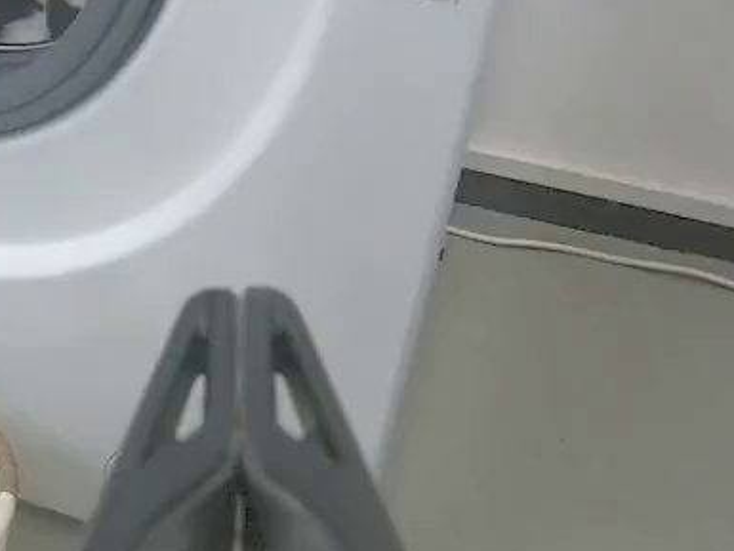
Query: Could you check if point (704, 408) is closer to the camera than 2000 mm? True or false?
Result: true
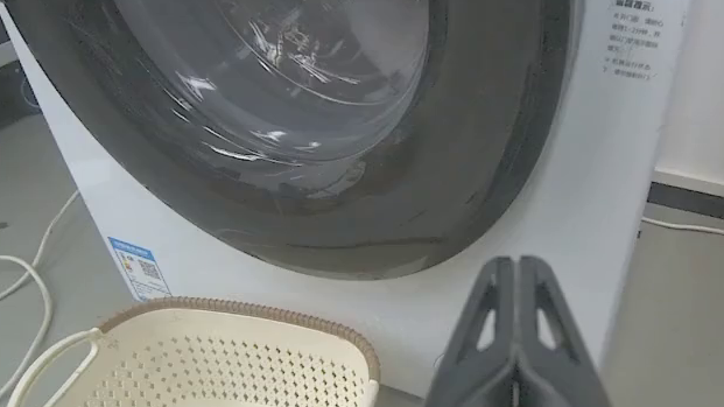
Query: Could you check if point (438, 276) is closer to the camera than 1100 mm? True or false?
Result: true
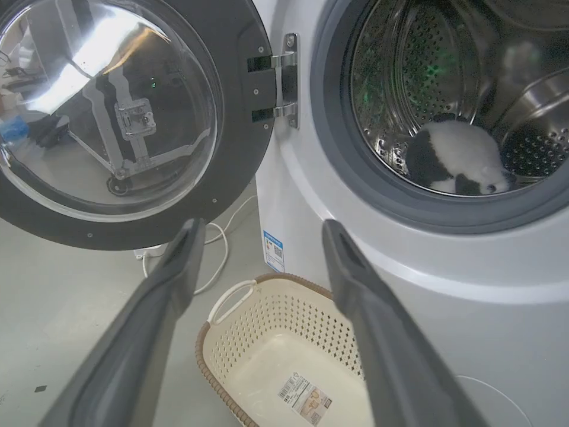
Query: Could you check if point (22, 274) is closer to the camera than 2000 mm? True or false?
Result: true
